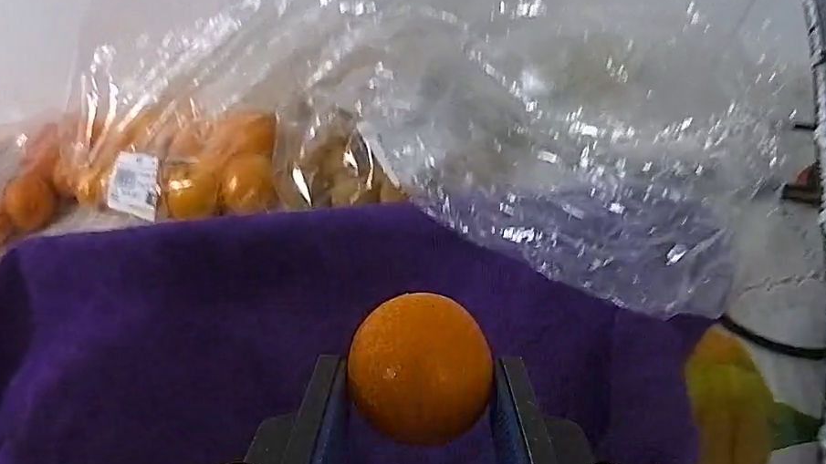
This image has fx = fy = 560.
Q1. Which side of the purple cloth at column 112, row 367 do I nudge, right or left, so it ends up farther from the middle of the image?
[1] right [2] left
A1. [1]

Q2. To drag the purple cloth at column 112, row 367 toward the middle of the image, which side of it do you hold, left or right?
[1] right [2] left
A2. [1]

